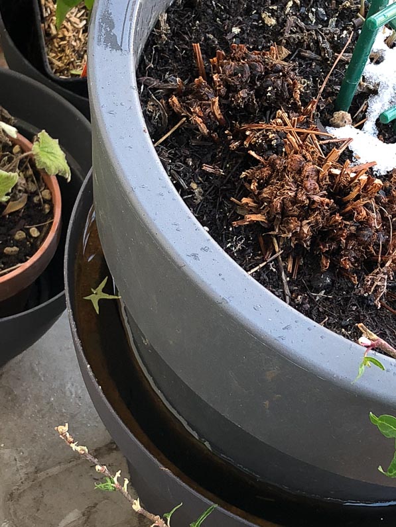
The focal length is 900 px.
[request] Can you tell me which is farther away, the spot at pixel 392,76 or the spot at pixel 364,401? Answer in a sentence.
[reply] The farther one is the spot at pixel 392,76.
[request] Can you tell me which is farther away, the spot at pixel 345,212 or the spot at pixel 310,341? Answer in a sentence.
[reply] The farther one is the spot at pixel 345,212.
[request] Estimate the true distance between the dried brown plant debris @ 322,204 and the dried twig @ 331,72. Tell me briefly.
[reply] Looks like 13.6cm.
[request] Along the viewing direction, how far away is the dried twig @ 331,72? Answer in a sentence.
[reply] That's 69.8cm.
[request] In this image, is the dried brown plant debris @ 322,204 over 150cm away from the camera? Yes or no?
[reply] no
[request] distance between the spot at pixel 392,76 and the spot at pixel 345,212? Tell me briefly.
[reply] approx 14.4cm
